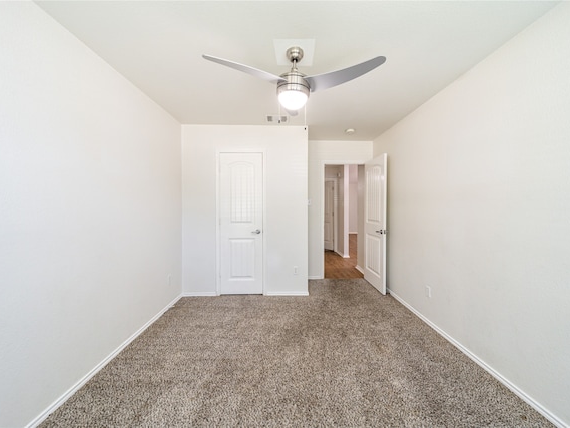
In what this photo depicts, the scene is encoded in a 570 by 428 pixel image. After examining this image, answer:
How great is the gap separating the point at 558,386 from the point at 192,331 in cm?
271

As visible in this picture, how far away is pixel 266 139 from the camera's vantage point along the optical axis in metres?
3.28

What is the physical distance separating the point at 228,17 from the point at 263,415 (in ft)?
7.81

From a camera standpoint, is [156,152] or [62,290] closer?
[62,290]

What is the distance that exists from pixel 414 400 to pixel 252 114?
9.93 ft

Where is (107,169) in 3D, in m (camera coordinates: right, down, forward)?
(-1.41, -0.35, 1.92)

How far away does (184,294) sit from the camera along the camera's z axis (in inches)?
131

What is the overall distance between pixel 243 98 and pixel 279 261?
2.10 metres

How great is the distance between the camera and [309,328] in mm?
2399

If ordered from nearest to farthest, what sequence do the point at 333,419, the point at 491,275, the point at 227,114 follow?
the point at 333,419 → the point at 491,275 → the point at 227,114

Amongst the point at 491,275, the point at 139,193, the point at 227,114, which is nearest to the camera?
the point at 491,275

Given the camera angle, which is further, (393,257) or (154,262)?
(393,257)

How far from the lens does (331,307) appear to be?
289cm

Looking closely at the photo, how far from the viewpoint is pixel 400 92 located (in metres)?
2.23

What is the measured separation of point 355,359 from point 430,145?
2.19m

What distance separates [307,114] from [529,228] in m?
2.30

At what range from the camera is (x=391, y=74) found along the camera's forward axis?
1.92 meters

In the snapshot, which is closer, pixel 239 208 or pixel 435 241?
pixel 435 241

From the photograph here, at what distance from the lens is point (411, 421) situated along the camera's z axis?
133 centimetres

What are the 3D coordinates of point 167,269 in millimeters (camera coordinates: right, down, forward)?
(-1420, 671, 2910)

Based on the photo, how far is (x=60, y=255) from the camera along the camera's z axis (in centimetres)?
154

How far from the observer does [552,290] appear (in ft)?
4.21

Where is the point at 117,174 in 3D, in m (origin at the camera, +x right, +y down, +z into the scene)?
(-1.41, -0.33, 2.03)
